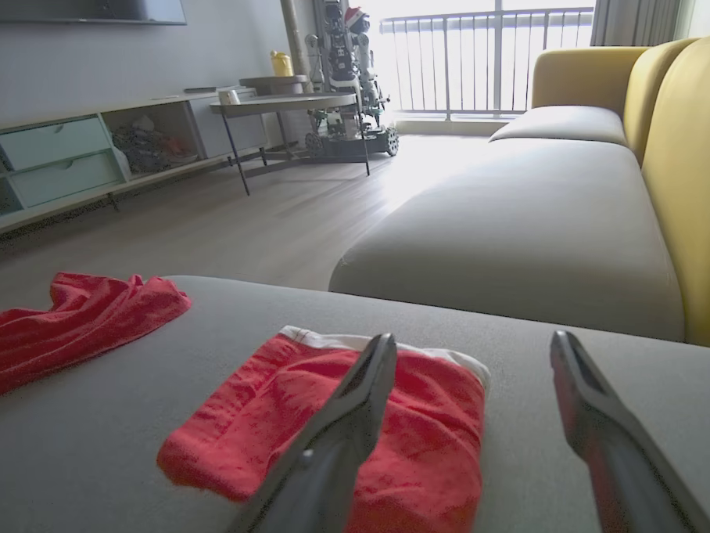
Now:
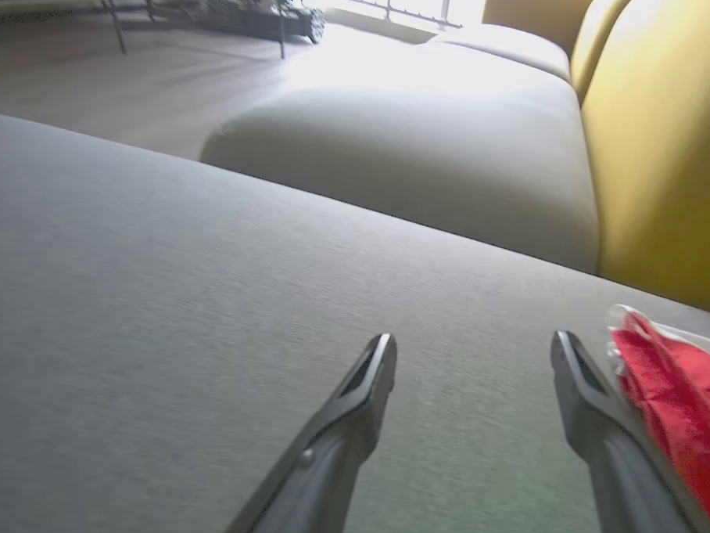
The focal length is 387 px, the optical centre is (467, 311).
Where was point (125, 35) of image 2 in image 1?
[248, 181]
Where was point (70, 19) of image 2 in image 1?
[206, 175]
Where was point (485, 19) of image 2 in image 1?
[535, 103]
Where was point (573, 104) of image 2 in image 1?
[634, 169]
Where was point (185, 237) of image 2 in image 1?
hidden
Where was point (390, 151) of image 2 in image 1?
[477, 255]
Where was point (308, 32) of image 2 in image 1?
[386, 148]
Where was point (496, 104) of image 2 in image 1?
[561, 189]
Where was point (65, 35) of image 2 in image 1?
[204, 188]
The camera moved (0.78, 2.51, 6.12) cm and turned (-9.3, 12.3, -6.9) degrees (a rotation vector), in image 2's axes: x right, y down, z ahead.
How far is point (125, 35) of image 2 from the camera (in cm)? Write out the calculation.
In image 1: (248, 181)
Lens distortion: too large to triangulate
Depth ≈ 186.3 cm
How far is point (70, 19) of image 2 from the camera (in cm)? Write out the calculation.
In image 1: (206, 175)
Lens distortion: too large to triangulate
Depth ≈ 188.7 cm
